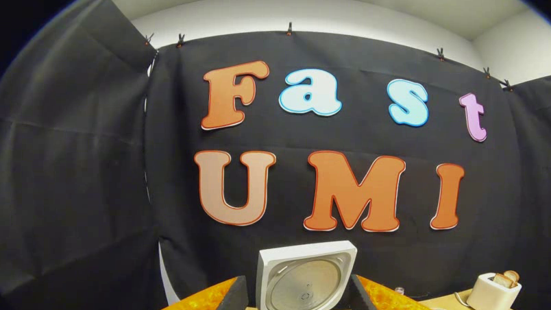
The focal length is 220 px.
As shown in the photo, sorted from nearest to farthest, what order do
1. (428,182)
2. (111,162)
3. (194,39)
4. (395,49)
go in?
(111,162)
(428,182)
(395,49)
(194,39)

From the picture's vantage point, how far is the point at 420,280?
24.45 inches

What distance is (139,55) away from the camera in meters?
0.801

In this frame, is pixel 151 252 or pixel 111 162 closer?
pixel 111 162

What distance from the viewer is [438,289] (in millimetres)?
591

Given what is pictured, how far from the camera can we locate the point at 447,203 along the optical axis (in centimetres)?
64.9

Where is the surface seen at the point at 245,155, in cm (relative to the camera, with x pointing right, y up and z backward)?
(-11.1, 0.0, -79.7)

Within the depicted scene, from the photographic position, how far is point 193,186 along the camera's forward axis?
2.785ft

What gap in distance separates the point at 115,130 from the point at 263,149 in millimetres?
581

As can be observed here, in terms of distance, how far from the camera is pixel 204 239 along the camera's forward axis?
2.636 feet

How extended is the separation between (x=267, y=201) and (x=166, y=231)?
1.627 feet

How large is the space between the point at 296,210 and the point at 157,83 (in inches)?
36.42

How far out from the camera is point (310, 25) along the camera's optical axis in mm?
873

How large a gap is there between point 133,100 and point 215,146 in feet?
1.518

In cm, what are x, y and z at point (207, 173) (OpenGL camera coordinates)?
(-26.5, -7.6, -82.1)

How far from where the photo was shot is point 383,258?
668 millimetres

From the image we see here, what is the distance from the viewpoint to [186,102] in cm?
87.2

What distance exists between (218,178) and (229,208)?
0.135 m

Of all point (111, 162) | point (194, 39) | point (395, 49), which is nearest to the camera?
point (111, 162)

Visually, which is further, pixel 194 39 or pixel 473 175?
pixel 194 39

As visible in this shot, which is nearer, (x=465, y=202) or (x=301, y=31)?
(x=465, y=202)

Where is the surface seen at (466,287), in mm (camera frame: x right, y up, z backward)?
(918, -669, -552)

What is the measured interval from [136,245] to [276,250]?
0.627m
